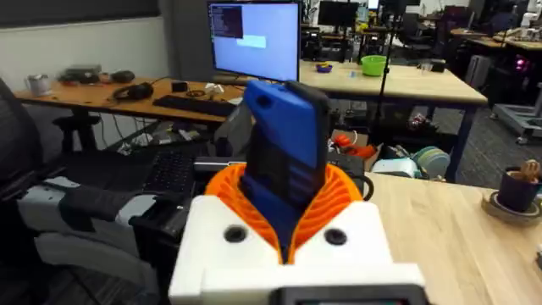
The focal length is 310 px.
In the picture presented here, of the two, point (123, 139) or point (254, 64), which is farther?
point (123, 139)

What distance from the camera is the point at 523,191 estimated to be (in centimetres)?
66.3

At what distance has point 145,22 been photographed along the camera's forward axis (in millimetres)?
2716

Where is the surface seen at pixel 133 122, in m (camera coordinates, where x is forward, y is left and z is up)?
(2.886, 1.316, 0.236)

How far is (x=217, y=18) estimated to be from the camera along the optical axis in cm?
155.9

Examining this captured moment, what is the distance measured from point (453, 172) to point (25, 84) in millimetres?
2728

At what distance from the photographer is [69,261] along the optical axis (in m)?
0.421

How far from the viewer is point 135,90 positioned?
166.4 cm

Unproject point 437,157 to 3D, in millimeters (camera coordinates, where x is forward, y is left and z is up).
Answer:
(1026, -540, -32)

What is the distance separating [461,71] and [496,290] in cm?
537.5

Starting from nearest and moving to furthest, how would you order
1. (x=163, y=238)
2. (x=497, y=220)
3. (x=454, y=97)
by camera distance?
(x=163, y=238) < (x=497, y=220) < (x=454, y=97)

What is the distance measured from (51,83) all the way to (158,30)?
127.4 cm

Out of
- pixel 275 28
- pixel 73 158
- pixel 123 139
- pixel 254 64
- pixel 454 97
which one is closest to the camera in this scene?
pixel 275 28

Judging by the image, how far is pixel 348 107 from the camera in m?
3.352

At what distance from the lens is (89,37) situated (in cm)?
221.1

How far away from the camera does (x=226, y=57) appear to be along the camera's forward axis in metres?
1.619

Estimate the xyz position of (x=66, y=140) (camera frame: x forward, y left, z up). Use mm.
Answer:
(1752, 1180, 42)

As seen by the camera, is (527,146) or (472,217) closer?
(472,217)

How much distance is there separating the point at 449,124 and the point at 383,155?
9.368 feet

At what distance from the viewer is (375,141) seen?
7.226 ft

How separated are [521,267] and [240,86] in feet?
5.231

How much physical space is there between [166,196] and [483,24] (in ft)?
21.602

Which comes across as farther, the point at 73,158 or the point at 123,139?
the point at 123,139
